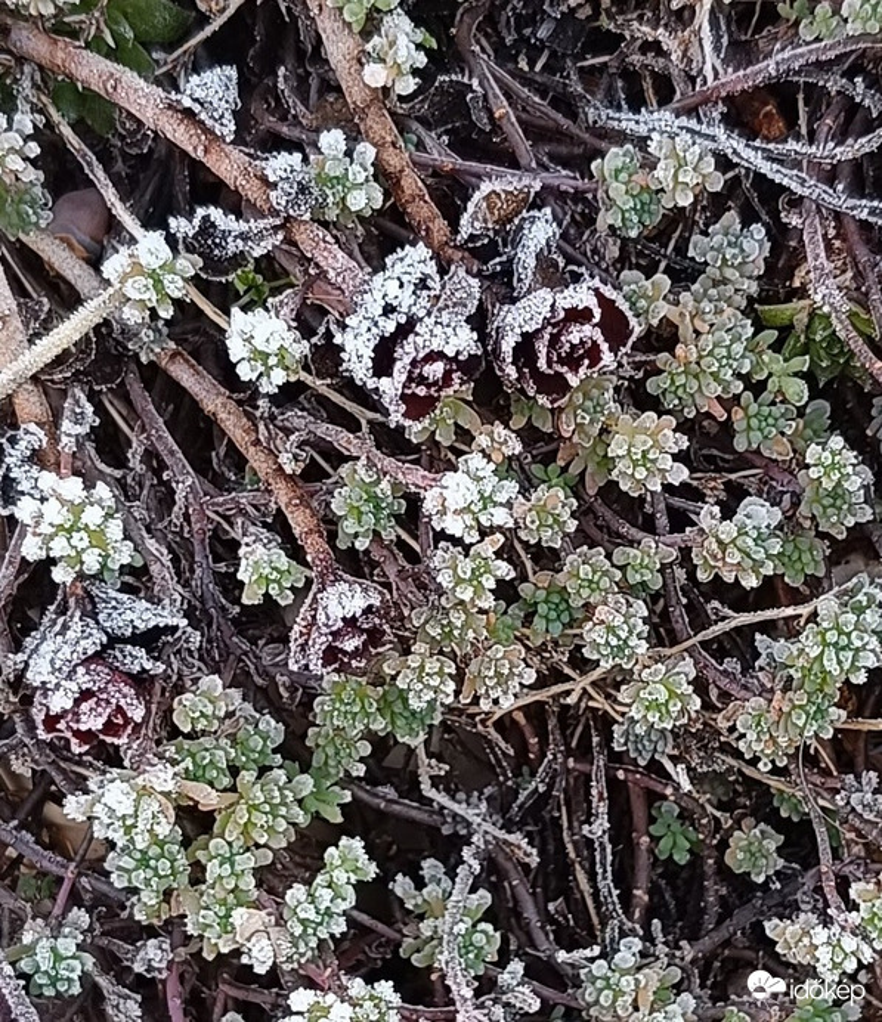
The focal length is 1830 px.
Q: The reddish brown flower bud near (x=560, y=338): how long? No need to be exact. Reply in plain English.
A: The longest measurement of the reddish brown flower bud near (x=560, y=338) is around 2 centimeters.
